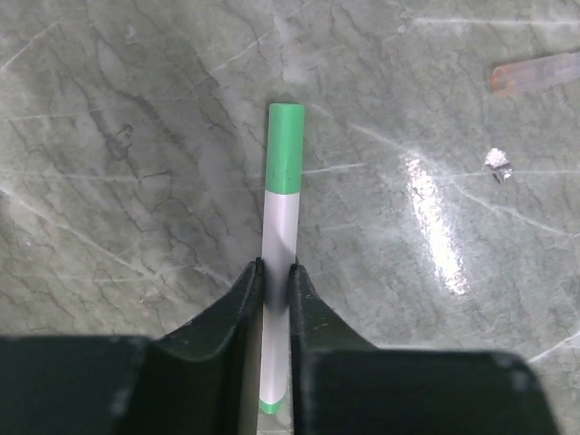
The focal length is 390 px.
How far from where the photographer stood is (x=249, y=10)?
131 millimetres

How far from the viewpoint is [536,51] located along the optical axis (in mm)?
132

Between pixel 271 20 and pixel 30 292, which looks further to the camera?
pixel 30 292

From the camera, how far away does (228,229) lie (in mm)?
149

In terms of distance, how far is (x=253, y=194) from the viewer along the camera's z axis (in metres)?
0.15

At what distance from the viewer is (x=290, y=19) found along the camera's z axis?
0.430 feet

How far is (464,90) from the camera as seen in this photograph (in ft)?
0.45

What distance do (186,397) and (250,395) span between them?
0.120 ft

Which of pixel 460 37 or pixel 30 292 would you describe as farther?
pixel 30 292

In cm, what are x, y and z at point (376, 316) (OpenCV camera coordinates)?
(3.6, 4.1, 15.8)

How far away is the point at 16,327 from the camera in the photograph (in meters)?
0.16

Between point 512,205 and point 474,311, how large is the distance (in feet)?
0.15

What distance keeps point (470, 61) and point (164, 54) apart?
0.348 ft

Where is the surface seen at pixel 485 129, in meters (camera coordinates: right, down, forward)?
(0.071, -0.032, 0.139)

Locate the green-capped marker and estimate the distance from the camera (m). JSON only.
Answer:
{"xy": [283, 184], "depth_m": 0.136}

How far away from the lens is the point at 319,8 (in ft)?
0.43

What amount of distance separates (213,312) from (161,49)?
0.09 m
